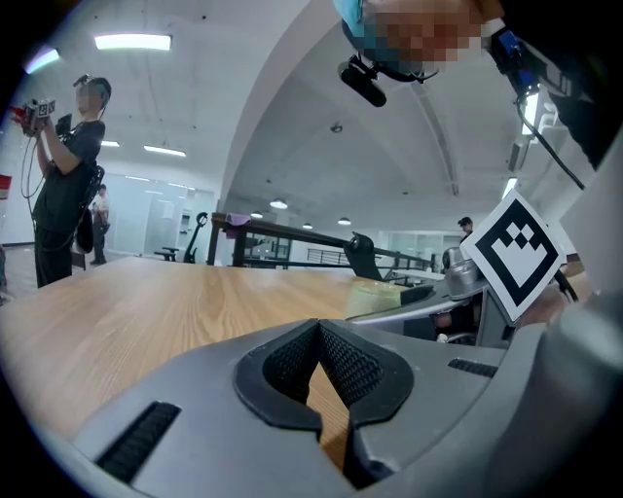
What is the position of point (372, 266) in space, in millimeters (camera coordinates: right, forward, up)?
(508, 1246, -170)

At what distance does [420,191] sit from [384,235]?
2095mm

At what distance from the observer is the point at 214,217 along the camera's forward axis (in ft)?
2.233

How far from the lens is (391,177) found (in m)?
3.862

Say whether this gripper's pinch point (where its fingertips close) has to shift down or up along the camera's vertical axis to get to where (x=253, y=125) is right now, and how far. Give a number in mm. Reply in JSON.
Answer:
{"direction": "up", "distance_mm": 1462}

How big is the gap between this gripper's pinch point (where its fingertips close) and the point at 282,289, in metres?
0.362

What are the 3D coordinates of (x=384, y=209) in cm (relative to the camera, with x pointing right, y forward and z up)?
(261.3, 516.9, 145.3)

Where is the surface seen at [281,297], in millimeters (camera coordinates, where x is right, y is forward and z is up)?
(-87, 371, -130)

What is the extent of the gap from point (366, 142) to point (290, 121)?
1699mm

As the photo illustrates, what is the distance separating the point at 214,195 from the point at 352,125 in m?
4.767

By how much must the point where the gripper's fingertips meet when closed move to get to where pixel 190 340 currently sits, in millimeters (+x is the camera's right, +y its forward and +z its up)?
(-164, 22, -63)

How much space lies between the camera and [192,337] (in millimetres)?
138

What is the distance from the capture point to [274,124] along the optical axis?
2.535m

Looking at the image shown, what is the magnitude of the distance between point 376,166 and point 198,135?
4.750 m

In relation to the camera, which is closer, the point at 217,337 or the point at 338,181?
the point at 217,337

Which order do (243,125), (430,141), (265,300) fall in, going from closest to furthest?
1. (265,300)
2. (243,125)
3. (430,141)

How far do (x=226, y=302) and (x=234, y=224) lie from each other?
561 millimetres

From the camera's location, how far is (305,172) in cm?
422.5

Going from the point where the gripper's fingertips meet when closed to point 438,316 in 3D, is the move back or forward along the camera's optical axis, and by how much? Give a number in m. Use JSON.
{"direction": "back", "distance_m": 0.026}

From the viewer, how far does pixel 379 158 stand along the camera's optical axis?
318.4cm

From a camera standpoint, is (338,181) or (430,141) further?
(338,181)

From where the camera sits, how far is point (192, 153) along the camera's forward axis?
120.35 inches

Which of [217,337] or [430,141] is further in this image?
[430,141]

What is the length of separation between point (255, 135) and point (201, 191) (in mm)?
2931

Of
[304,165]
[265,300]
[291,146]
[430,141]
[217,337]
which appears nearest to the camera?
[217,337]

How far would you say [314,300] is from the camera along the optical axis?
38.7 centimetres

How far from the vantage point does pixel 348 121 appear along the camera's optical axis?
2.289 metres
